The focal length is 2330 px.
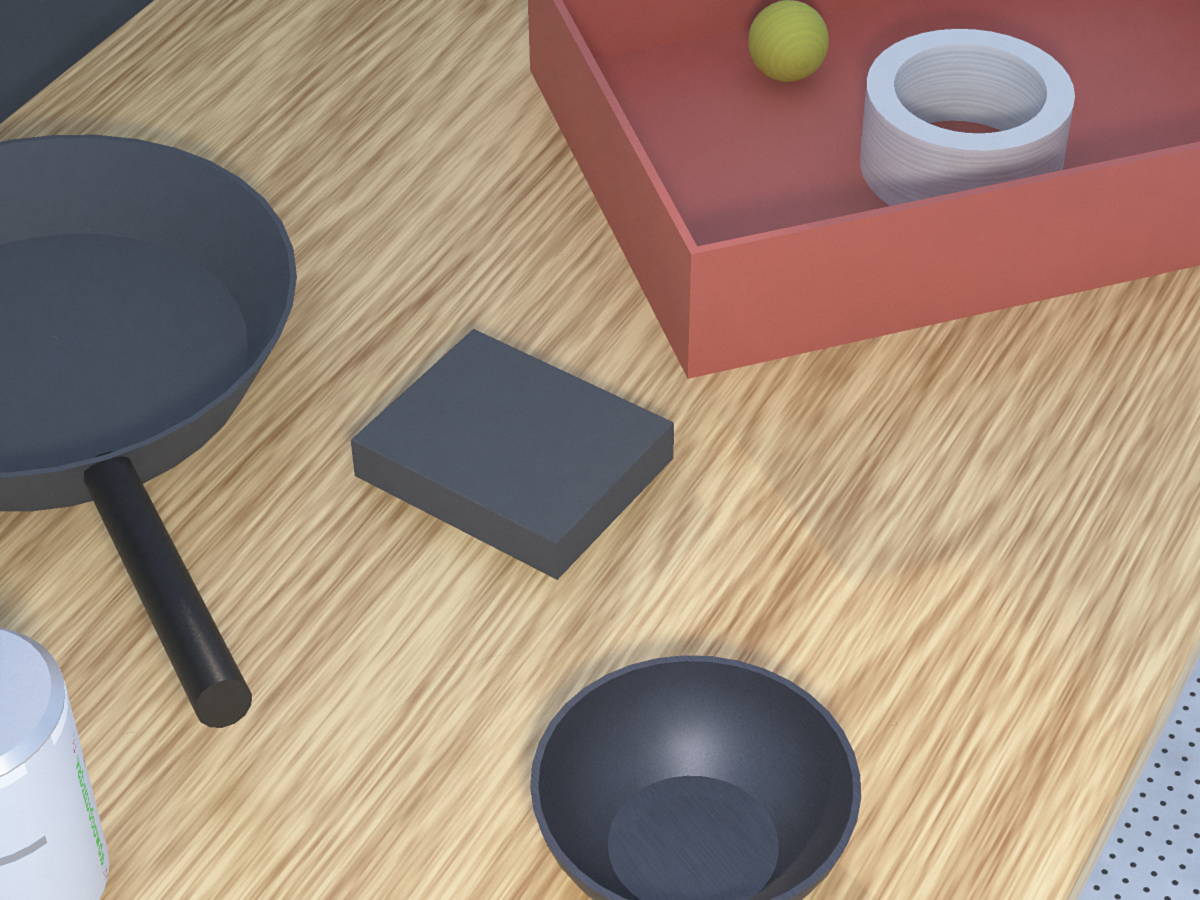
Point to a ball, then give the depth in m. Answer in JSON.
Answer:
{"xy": [788, 41], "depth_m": 1.217}

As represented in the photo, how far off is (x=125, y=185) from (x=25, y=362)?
0.371 ft

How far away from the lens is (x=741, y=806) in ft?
2.962

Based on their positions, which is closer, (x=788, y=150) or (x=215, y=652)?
(x=215, y=652)

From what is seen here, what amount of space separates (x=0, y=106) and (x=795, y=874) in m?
0.709

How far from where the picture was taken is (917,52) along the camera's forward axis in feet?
3.882

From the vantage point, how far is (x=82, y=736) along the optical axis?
93.5cm

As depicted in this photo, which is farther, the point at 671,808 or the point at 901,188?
the point at 901,188

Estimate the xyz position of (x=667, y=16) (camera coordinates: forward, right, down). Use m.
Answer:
(1.260, 0.037, -0.235)

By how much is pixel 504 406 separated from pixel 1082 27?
448 millimetres

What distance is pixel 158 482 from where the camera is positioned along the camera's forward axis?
1038 millimetres

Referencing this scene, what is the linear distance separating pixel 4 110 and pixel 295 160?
8.80 inches

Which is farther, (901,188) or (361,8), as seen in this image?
(361,8)

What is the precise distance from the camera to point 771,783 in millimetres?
903

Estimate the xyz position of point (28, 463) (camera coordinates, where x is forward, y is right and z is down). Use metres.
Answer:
(1.041, -0.256, 0.006)

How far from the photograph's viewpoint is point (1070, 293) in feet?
3.693

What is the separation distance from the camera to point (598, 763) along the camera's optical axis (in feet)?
2.959

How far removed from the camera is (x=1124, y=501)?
1.026m
